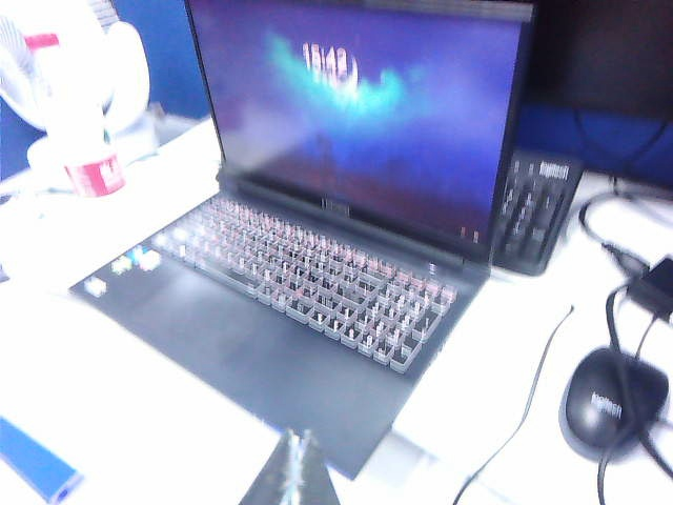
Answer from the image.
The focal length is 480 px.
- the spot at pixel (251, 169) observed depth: 58.9 cm
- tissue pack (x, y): not in this picture
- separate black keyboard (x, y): (536, 205)
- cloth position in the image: no cloth visible
